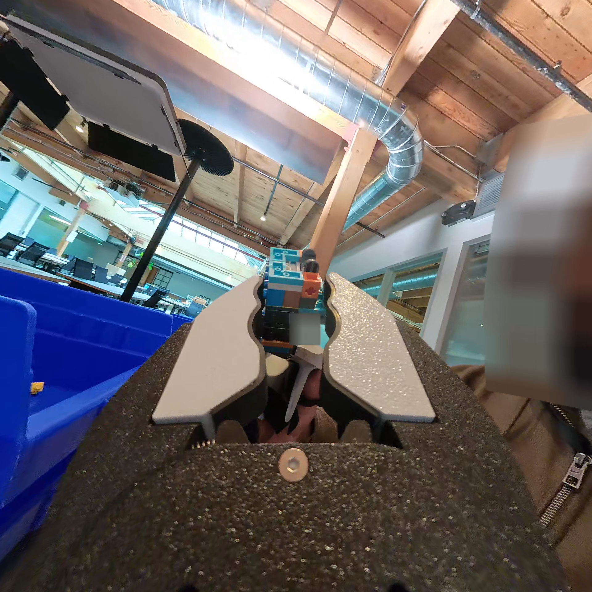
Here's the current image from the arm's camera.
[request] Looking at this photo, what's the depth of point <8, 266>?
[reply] around 70.7 in
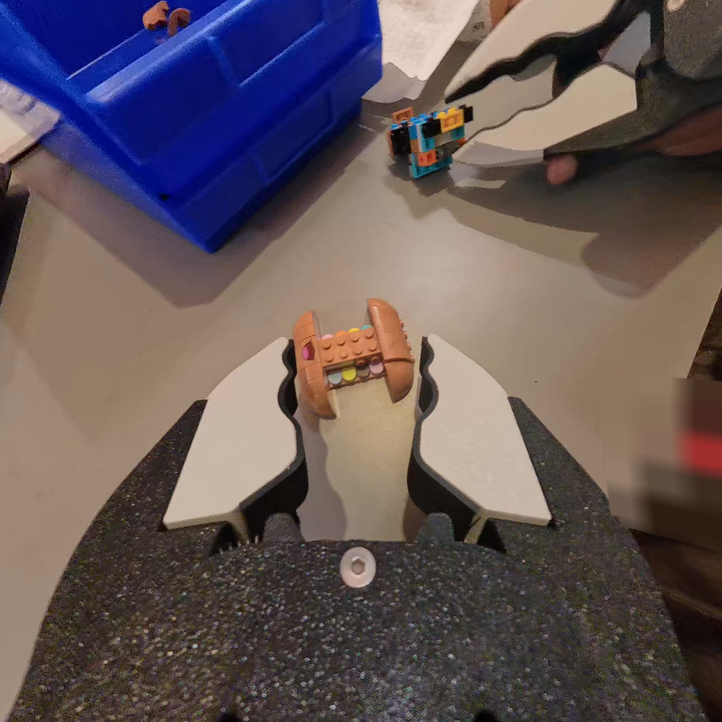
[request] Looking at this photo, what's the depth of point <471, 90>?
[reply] around 7.5 in
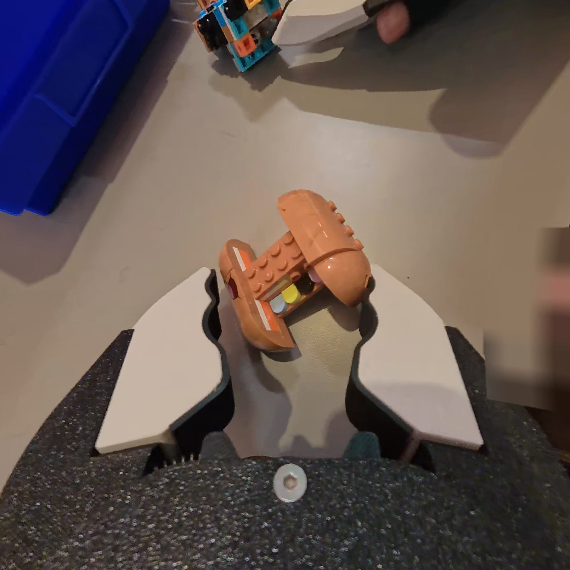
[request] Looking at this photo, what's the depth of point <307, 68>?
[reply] around 7.2 in
